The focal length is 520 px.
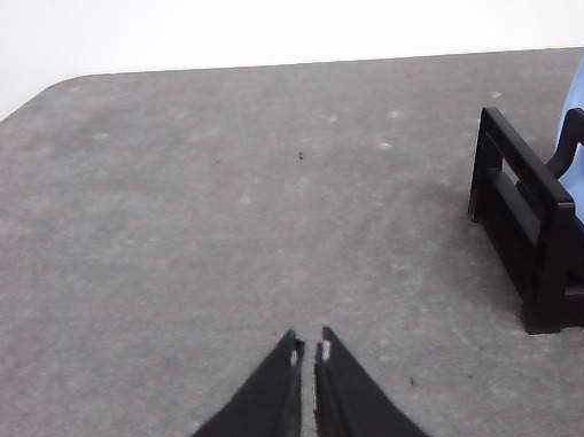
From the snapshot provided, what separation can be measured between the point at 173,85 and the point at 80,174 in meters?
0.242

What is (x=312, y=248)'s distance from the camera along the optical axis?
0.351m

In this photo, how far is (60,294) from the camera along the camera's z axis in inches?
13.19

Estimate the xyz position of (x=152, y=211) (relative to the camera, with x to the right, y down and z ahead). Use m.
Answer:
(-0.109, -0.005, 0.410)

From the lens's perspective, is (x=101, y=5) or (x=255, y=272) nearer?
(x=255, y=272)

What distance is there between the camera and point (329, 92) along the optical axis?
605 millimetres

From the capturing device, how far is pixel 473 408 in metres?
0.236

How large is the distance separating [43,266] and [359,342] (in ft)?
0.736

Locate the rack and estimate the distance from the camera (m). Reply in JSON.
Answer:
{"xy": [540, 237], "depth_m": 0.250}

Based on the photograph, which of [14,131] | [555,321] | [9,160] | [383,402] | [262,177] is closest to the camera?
[383,402]

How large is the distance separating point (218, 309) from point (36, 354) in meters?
0.101

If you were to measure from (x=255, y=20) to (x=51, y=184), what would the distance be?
357 mm

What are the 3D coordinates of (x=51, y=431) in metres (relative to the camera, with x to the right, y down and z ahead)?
(-0.113, 0.100, 0.249)

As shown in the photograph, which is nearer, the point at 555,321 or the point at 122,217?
the point at 555,321

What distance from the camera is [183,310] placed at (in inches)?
12.23

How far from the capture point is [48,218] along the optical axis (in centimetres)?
41.5

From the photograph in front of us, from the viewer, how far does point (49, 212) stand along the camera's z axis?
42.2cm

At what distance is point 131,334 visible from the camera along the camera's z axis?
298 mm
